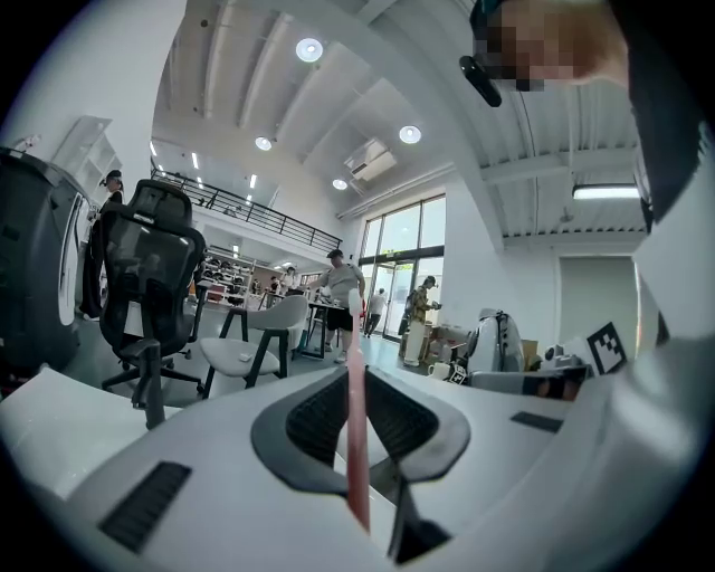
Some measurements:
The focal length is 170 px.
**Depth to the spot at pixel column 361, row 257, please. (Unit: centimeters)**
~619.9 centimeters

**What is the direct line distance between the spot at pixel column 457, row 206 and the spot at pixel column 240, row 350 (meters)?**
~4.799 meters

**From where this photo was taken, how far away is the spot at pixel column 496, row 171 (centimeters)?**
~131.1 centimeters

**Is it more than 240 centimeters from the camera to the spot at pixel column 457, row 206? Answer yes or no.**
Yes

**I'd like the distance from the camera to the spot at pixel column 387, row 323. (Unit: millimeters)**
~4818 millimeters

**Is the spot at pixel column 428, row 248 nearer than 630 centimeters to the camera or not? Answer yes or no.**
Yes

